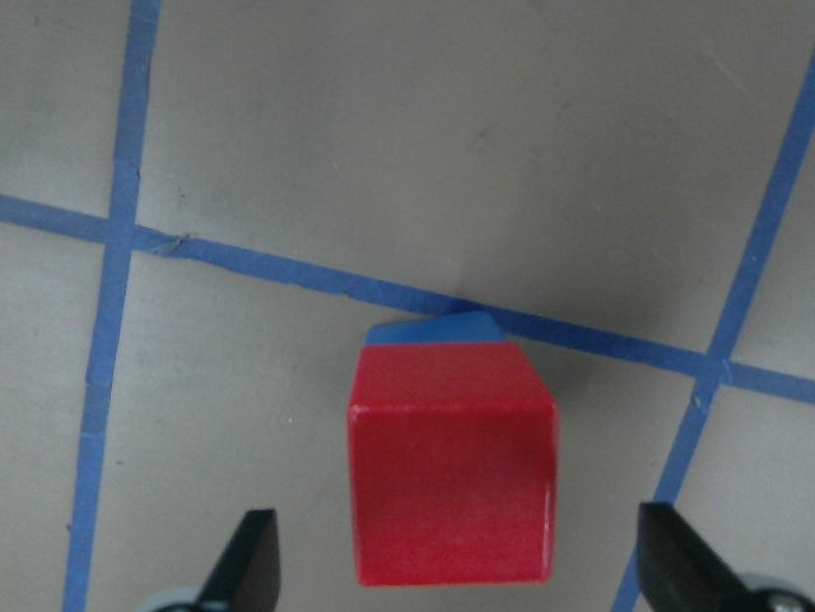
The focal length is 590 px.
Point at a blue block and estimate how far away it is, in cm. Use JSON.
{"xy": [476, 325], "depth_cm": 21.0}
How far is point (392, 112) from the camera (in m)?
0.213
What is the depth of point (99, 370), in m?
0.234
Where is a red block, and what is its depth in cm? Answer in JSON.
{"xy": [453, 421], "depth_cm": 13.8}
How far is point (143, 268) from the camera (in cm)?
22.5
